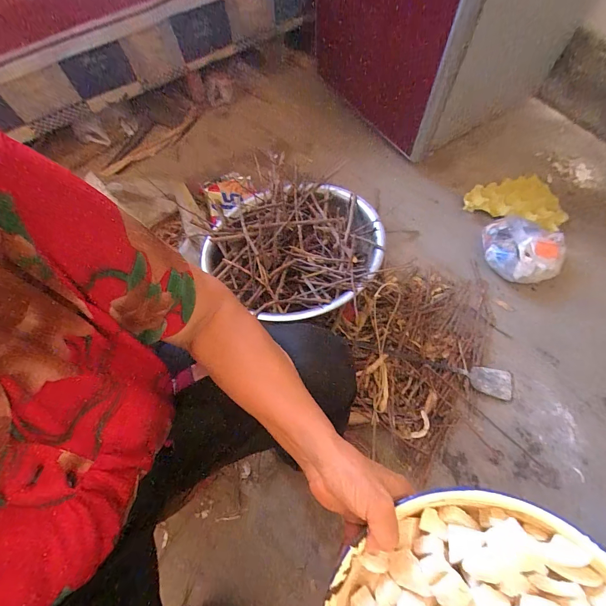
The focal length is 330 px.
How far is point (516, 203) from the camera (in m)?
0.89
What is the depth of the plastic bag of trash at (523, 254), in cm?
85.7
